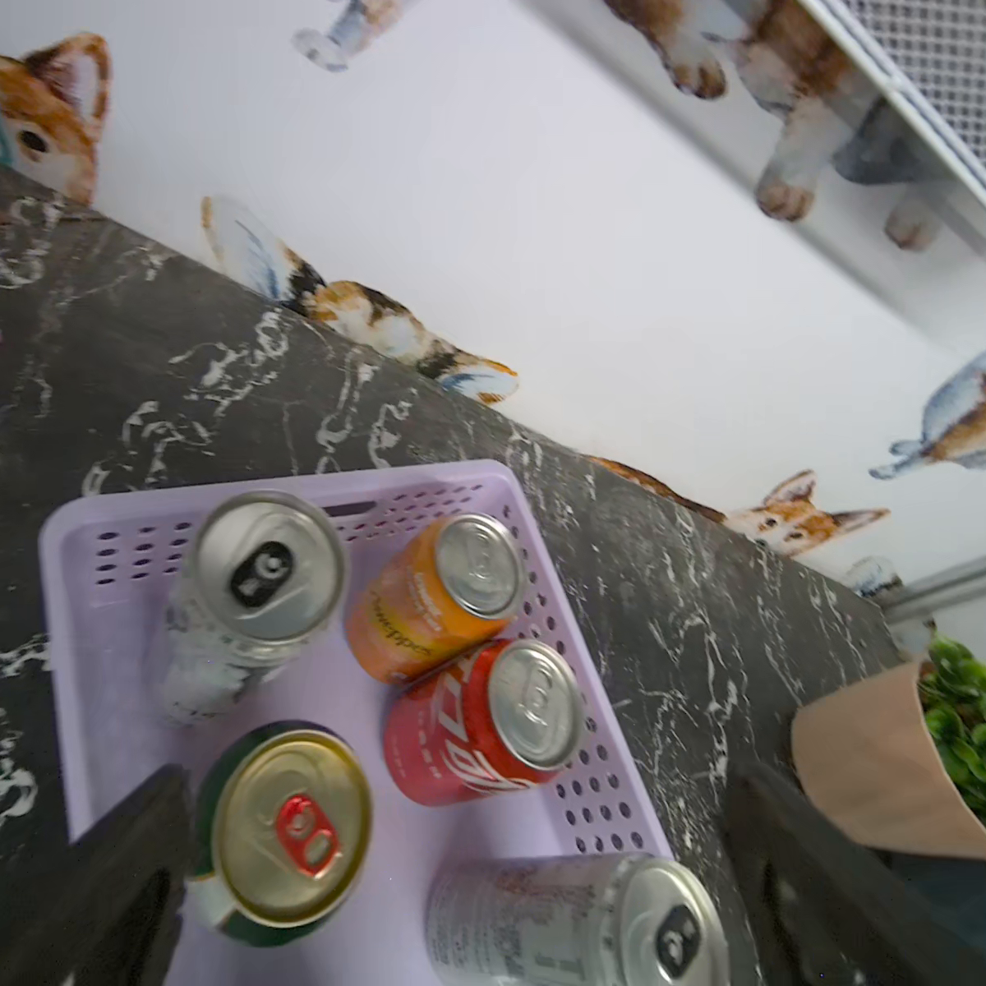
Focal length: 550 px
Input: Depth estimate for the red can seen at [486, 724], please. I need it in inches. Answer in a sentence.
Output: Relative to the camera, the red can seen at [486, 724] sits at a depth of 10 inches.
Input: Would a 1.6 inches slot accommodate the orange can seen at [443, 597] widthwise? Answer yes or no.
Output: no
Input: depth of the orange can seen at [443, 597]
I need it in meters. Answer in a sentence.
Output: The orange can seen at [443, 597] lies at roughly 0.27 meters from the camera.
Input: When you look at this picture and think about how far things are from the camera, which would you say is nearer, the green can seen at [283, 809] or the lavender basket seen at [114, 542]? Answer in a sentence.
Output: In the depth comparison of the green can seen at [283, 809] and the lavender basket seen at [114, 542], the closer one is the green can.
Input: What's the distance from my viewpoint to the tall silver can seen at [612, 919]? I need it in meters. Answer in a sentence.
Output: The tall silver can seen at [612, 919] appears at a camera distance of 0.20 meters.
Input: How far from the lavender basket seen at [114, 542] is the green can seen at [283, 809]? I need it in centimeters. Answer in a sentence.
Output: The direct distance between the green can seen at [283, 809] and the lavender basket seen at [114, 542] works out to 14 centimeters.
